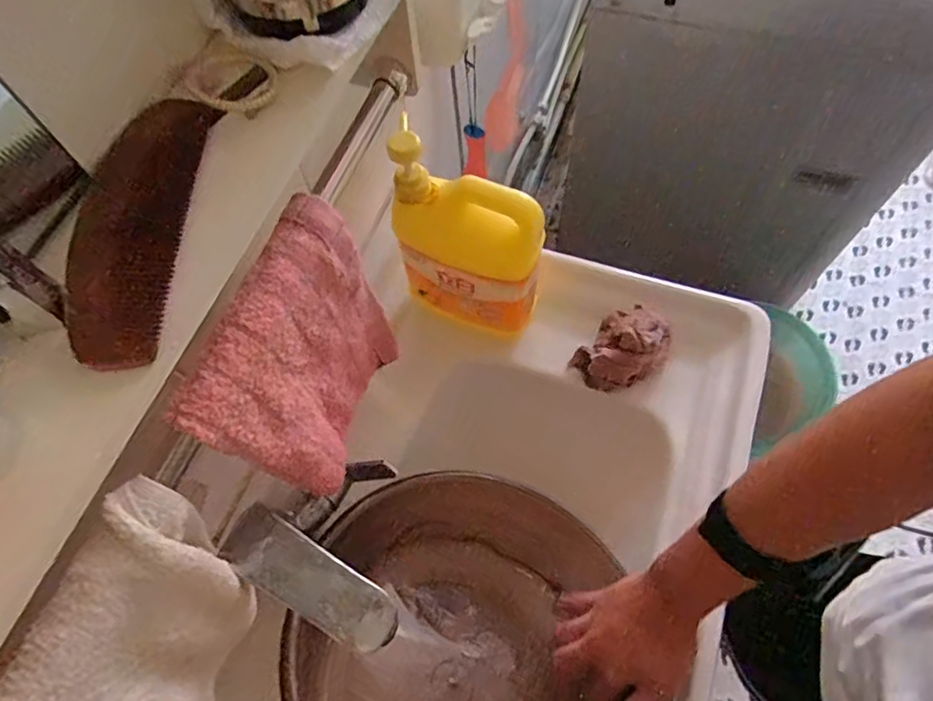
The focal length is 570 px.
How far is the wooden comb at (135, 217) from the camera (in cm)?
27.8
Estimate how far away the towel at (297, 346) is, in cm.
42.6
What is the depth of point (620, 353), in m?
0.62
